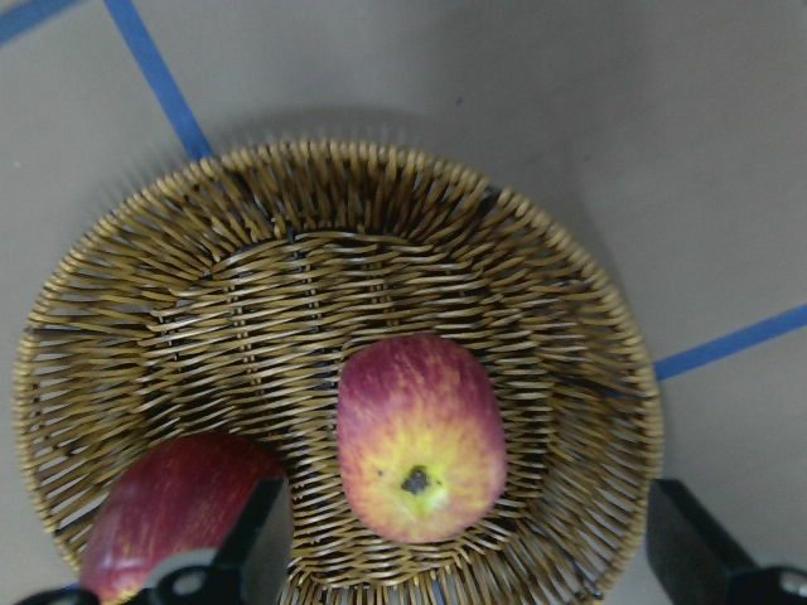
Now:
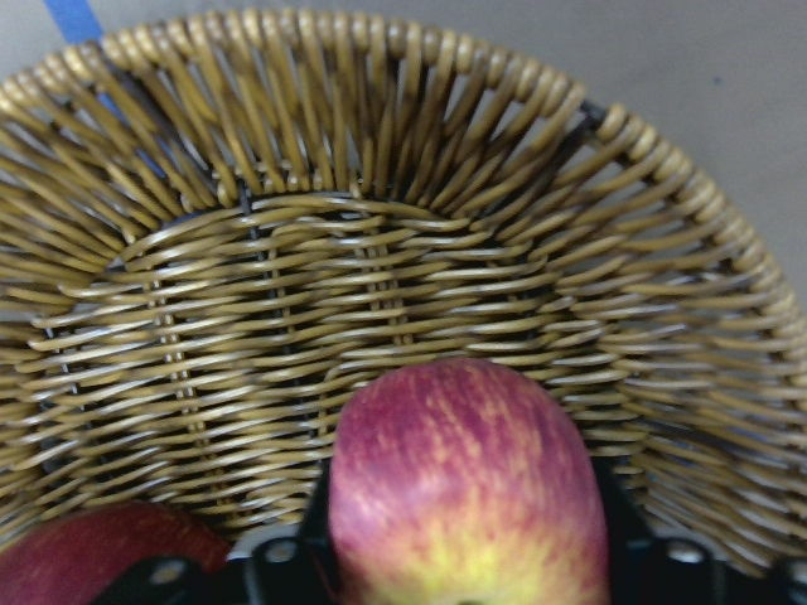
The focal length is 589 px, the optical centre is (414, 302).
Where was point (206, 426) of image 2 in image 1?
[262, 381]
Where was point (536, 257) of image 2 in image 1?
[476, 269]
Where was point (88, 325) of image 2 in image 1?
[186, 315]
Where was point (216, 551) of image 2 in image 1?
[272, 458]
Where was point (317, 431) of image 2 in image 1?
[336, 383]
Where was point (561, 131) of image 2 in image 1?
[478, 200]
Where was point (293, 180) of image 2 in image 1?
[321, 222]
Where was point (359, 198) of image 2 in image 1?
[363, 233]
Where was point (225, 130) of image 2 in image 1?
[283, 197]
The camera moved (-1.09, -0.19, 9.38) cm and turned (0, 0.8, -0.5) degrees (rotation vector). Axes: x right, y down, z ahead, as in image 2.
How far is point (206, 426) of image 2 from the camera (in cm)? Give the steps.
Match in image 1: (262, 381)
Lens distortion: small
With the camera's turn undone = (262, 381) rotated by (0, -0.8, 0.5) degrees = (253, 380)
Shift in x = 253 - 206 = 47 px
Pixels from centre = 253 - 414 = -161 px
Depth = (focal length * move right - pixels from centre * move ahead) / shift = (589 * (-1.09) - (-161) * 9.38) / 47 = (-642.01 - (-1510.18)) / 47 = 868.17 / 47 = 18.5 cm
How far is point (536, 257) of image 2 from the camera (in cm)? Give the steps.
Match in image 1: (476, 269)
Lens distortion: small
With the camera's turn undone = (476, 269) rotated by (0, -0.8, 0.5) degrees = (468, 270)
Shift in x = 468 - 536 = -68 px
Pixels from centre = 468 - 414 = 54 px
Depth = (focal length * move right - pixels from centre * move ahead) / shift = (589 * (-1.09) - 54 * 9.38) / (-68) = (-642.01 - 506.52) / (-68) = -1148.53 / (-68) = 16.9 cm
